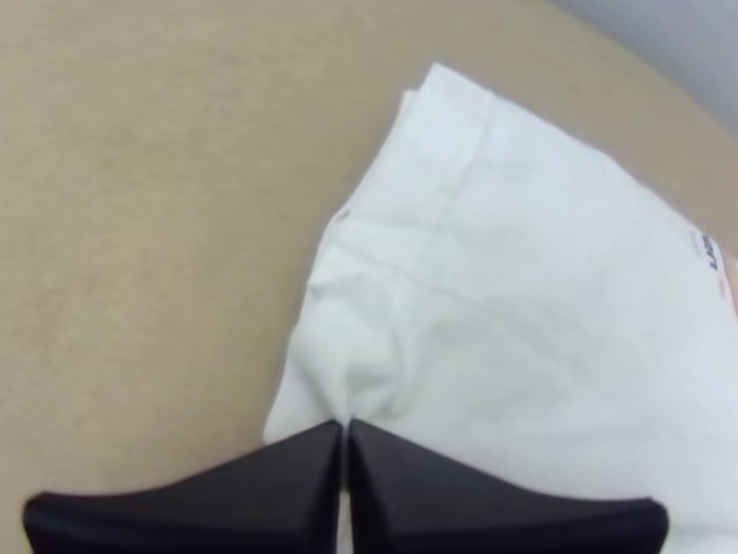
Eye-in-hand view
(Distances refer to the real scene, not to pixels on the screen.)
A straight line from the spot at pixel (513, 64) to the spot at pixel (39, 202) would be 0.25 m long.
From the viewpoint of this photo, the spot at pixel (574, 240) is 0.19 m away.
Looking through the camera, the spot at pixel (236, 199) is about 0.16 m away.
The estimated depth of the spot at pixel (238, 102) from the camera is 0.18 m.
